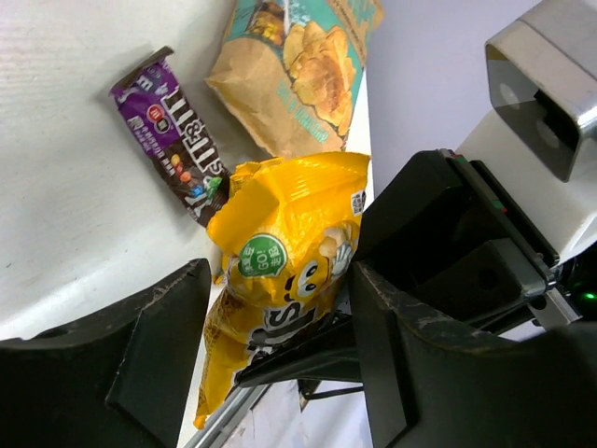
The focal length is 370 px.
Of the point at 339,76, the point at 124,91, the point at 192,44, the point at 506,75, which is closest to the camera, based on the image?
the point at 506,75

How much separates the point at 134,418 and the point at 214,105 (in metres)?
0.277

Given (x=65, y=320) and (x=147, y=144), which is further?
(x=147, y=144)

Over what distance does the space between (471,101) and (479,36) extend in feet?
0.304

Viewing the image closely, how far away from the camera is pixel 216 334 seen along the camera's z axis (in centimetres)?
13.7

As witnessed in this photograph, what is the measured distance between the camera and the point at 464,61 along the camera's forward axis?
56.3 centimetres

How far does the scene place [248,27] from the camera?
0.282 m

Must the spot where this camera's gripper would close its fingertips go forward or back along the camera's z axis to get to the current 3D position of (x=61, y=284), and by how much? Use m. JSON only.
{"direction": "forward", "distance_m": 0.072}

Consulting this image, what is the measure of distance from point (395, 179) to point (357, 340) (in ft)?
0.214

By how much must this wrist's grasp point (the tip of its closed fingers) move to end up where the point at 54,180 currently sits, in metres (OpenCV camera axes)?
(-0.133, -0.044, 0.063)

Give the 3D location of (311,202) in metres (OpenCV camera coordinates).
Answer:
(0.006, -0.008, 0.113)

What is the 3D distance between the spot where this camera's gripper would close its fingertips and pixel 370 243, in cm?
4.0

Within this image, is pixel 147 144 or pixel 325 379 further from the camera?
pixel 147 144

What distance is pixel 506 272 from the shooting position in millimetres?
114

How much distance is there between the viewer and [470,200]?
13.6 cm

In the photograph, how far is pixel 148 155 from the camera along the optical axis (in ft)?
0.842

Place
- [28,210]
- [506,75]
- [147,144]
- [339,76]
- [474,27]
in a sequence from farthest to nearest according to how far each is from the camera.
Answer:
[474,27] > [339,76] > [147,144] > [28,210] > [506,75]

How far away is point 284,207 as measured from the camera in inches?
4.24

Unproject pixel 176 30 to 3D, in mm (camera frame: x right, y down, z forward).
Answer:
(-86, -149, 273)

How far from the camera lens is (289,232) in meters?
0.109

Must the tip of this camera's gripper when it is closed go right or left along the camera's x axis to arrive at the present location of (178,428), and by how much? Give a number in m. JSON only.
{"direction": "left", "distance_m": 0.030}

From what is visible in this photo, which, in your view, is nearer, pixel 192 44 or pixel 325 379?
pixel 325 379

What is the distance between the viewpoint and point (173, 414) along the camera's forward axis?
107 millimetres

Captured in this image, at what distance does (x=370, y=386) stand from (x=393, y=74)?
61.2cm

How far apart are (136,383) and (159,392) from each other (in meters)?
0.016

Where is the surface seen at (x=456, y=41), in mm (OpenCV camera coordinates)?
(253, -286, 557)

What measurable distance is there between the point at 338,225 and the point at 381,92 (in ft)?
1.931
